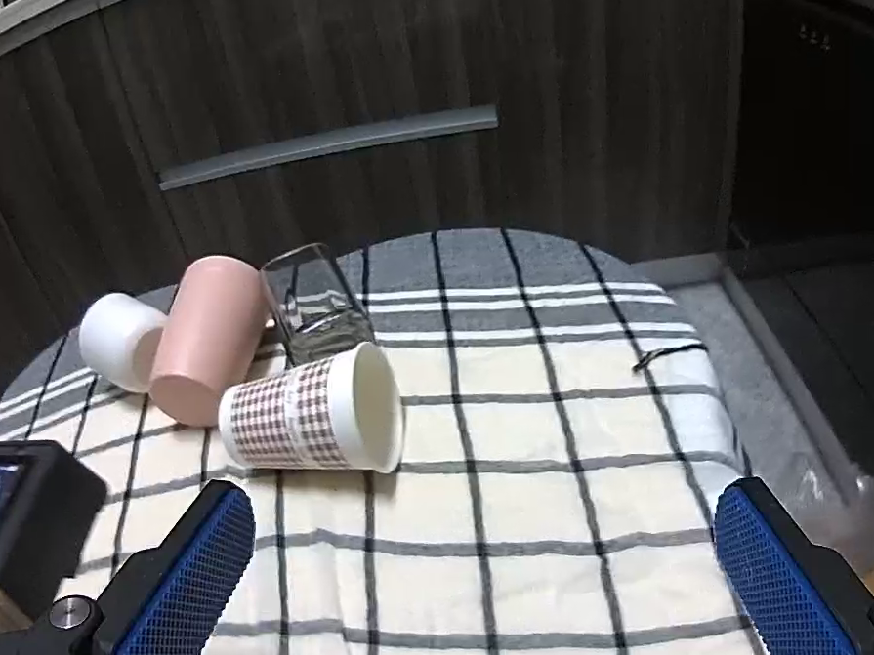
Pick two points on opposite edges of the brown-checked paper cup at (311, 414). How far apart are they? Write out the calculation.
Physical span ≈ 5.8 cm
Edges: (309, 469), (313, 362)
Span in the image = √((313 - 309)² + (469 - 362)²) = 107 px
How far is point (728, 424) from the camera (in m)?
0.344
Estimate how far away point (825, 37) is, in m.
0.602
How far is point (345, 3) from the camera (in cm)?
78.3
